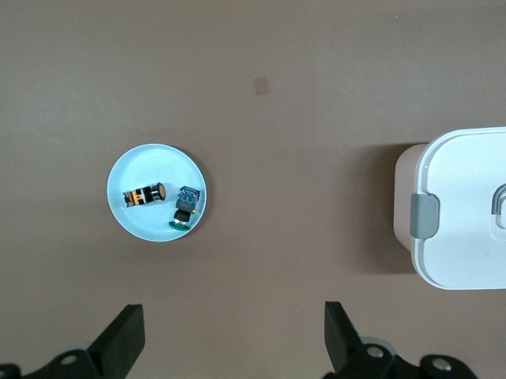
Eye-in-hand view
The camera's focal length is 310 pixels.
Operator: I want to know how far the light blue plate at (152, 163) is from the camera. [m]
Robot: 0.576m.
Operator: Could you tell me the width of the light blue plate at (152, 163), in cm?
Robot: 18.4cm.
